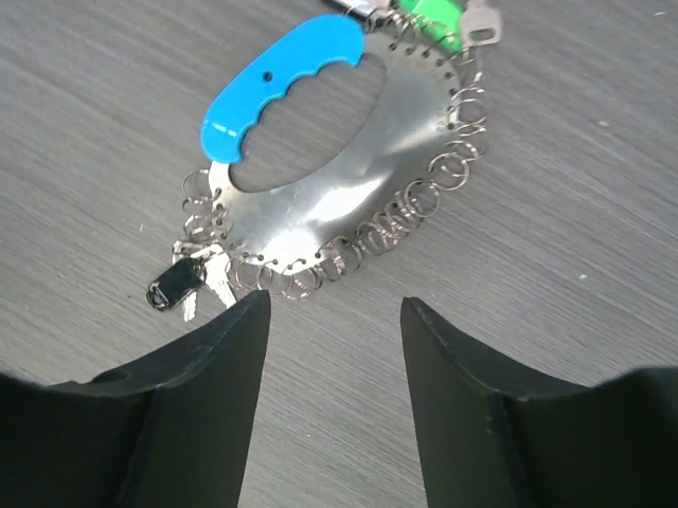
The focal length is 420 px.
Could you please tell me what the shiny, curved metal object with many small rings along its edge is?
It is a large metal key ring holder with a handle and many small split rings.

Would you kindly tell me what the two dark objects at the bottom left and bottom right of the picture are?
They are the black fingers of a gripper.

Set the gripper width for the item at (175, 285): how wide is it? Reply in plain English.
Approximately 21mm.

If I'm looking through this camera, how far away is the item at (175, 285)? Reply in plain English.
Around 263mm.

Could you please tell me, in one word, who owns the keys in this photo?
Unknown

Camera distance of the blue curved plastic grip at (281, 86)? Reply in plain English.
243mm from the camera.

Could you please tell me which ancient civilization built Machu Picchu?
Machu Picchu was built by the Inca civilization.

